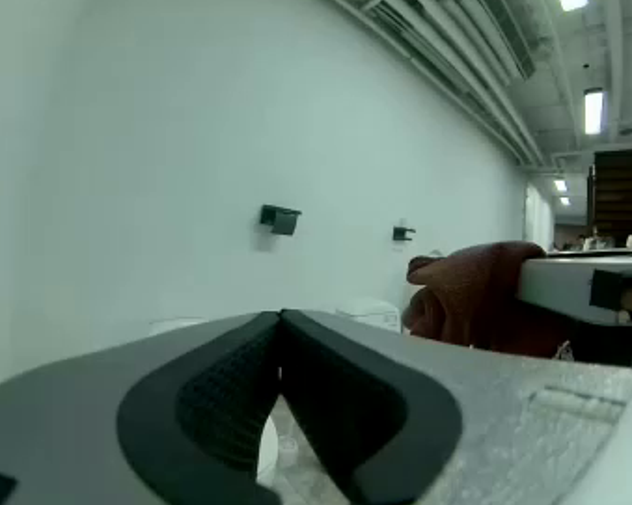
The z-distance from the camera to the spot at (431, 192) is 2.4 metres.
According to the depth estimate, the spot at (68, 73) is 0.7 metres from the camera.
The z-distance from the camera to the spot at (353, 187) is 1.7 metres.
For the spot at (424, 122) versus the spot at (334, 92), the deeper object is the spot at (424, 122).
